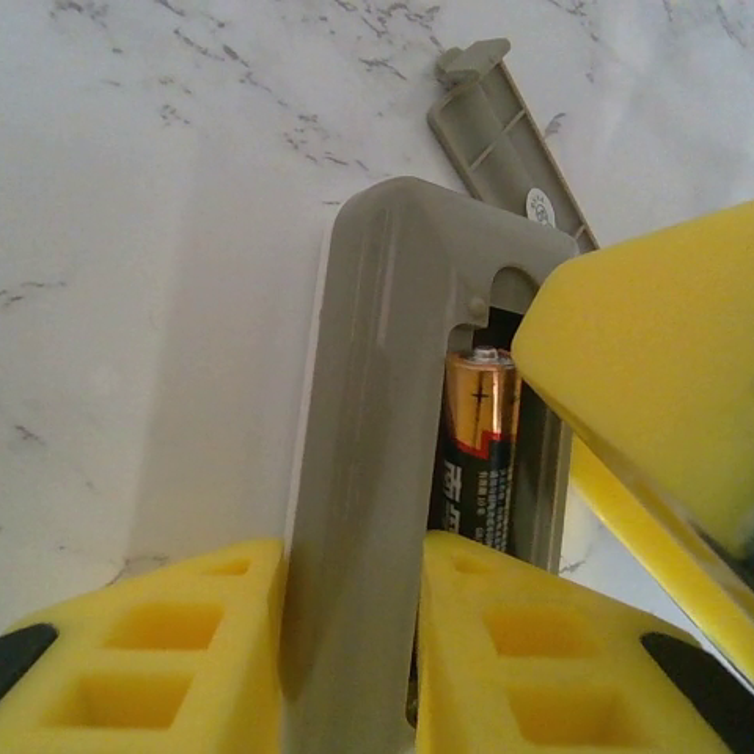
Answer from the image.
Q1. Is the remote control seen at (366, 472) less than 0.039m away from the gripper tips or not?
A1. Yes.

